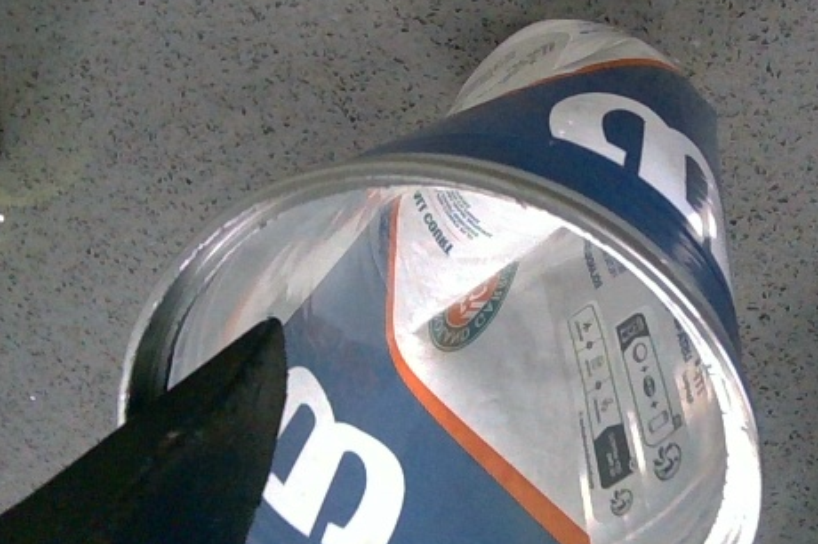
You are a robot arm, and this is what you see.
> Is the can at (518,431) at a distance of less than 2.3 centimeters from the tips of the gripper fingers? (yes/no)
no
